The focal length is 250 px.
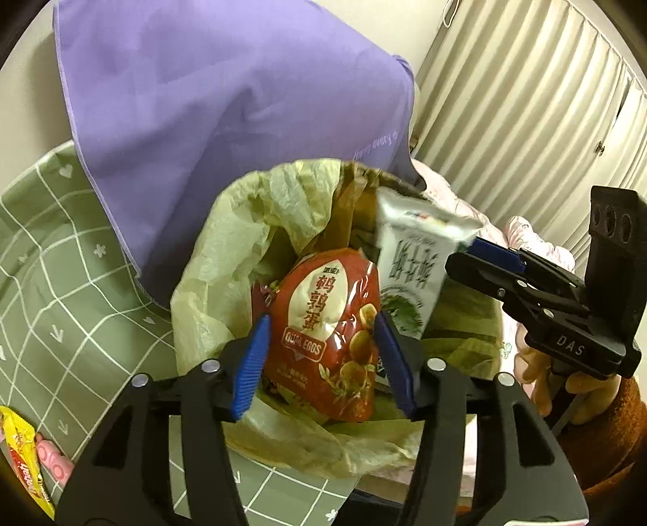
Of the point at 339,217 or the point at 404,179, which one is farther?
the point at 404,179

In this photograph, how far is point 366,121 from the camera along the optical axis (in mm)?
434

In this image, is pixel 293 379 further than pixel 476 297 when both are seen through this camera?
No

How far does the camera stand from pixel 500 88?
1.066 meters

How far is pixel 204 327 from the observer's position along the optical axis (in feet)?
0.336

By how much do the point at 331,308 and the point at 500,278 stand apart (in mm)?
100

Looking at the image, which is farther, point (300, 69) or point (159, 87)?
point (300, 69)

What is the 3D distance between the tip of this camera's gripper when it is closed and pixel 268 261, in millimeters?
90

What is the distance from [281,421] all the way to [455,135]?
1986 millimetres

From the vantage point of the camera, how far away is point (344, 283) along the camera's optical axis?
124 millimetres

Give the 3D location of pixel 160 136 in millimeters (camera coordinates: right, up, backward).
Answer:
(-118, 91, -139)

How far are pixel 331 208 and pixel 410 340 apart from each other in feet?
0.449

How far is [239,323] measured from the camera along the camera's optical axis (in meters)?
0.139

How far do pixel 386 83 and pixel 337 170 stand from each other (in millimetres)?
454

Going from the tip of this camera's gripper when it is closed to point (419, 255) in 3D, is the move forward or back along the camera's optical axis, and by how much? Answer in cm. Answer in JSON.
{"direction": "forward", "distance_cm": 3.5}

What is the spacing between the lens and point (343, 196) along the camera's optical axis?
201mm

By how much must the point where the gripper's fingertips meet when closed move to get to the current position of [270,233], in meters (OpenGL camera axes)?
(-0.037, 0.054, -0.052)

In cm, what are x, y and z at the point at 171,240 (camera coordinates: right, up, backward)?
(-12.7, 1.6, -18.4)

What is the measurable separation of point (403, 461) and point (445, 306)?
13.0cm

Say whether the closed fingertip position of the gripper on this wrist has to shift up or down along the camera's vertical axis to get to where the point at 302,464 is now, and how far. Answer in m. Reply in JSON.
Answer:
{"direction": "down", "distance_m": 0.055}

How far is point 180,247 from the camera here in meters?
0.196

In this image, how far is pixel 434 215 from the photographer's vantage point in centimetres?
16.6

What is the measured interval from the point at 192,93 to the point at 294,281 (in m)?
0.161

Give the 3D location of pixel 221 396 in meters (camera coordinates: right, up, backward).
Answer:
(-0.031, -0.043, -0.064)

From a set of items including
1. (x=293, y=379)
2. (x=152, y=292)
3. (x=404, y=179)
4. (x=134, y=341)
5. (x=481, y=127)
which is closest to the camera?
(x=293, y=379)

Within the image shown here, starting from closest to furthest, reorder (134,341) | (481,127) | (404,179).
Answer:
(134,341) < (404,179) < (481,127)

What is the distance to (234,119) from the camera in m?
0.175
